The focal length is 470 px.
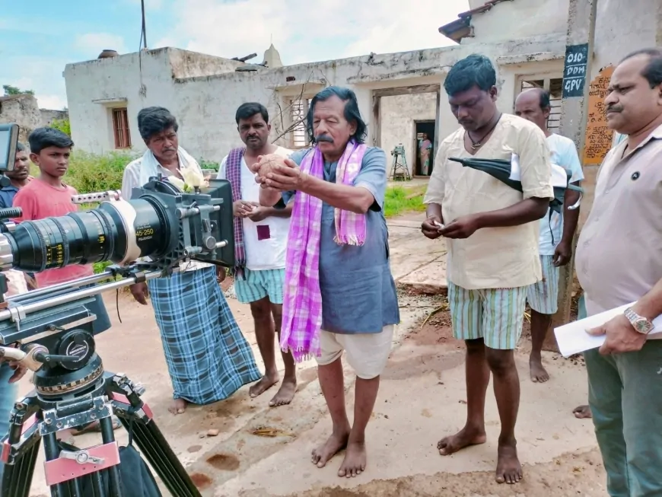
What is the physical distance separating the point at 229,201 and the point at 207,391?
1604 millimetres

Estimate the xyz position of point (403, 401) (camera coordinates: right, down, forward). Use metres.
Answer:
(0.43, 0.91, 2.78)

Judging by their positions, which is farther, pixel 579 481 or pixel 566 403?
pixel 566 403

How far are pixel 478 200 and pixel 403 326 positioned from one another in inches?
80.4

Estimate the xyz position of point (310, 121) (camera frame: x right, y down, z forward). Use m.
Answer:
(-0.09, -0.57, 2.08)

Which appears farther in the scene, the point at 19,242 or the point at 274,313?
the point at 274,313

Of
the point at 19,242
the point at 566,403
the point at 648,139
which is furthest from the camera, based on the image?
the point at 566,403

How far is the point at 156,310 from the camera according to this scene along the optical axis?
2654 millimetres

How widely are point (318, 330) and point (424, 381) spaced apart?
1221 millimetres

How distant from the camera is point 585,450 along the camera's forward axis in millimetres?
2270

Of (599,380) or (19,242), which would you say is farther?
(599,380)

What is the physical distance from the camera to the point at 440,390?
2875 mm

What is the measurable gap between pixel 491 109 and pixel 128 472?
6.10ft

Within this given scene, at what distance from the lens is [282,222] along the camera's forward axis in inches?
109

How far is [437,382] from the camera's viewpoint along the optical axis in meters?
2.97

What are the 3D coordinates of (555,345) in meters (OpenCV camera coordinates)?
(1.58, 0.68, 3.29)

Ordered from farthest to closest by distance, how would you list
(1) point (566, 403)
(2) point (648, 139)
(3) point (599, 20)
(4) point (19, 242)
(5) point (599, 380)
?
(3) point (599, 20)
(1) point (566, 403)
(5) point (599, 380)
(2) point (648, 139)
(4) point (19, 242)

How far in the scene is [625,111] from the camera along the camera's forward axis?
147cm

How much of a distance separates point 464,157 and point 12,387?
2.14m

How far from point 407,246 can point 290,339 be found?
14.6 feet

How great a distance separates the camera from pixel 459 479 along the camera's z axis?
2.10 m

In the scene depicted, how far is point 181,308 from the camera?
104 inches

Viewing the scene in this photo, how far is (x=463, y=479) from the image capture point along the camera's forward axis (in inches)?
82.4
